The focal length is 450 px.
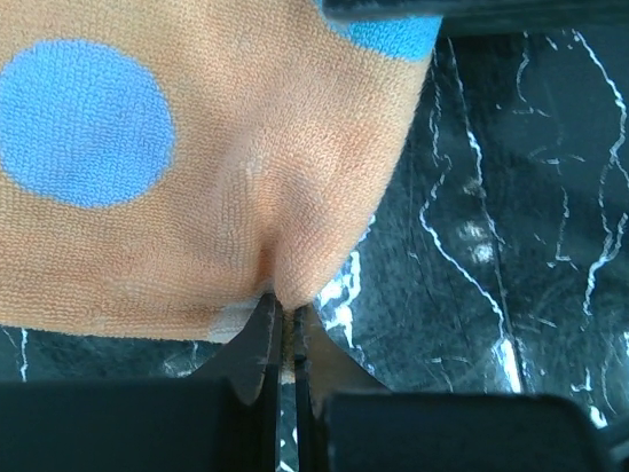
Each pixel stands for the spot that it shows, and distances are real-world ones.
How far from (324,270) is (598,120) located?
0.122 m

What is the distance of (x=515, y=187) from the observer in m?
0.167

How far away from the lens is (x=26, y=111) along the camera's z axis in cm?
11.3

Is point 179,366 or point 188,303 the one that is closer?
point 188,303

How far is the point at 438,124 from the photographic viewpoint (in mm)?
154

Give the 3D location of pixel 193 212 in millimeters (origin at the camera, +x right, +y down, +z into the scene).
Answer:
(-34, -7, 124)

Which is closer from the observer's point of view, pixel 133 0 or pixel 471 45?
pixel 133 0

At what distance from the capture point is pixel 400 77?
11.5 cm

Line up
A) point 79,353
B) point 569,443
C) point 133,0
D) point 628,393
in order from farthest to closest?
point 628,393 > point 79,353 > point 133,0 > point 569,443

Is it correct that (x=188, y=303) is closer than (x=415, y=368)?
Yes

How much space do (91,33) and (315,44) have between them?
0.057 meters

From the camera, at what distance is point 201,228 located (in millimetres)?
125

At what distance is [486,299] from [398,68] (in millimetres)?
102

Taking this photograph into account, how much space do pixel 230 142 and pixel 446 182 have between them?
0.261ft

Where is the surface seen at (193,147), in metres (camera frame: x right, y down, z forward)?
(-0.033, -0.024, 0.122)

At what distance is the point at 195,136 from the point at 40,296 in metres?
0.062

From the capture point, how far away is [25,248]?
0.386 feet

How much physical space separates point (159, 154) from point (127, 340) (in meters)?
0.066

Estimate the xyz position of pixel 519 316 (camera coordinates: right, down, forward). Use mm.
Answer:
(83, 33, 181)

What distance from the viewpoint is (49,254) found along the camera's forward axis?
0.392 ft

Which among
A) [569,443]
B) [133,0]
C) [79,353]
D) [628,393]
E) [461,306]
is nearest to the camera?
[569,443]

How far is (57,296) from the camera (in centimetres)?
12.2

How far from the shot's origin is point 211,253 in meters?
0.126
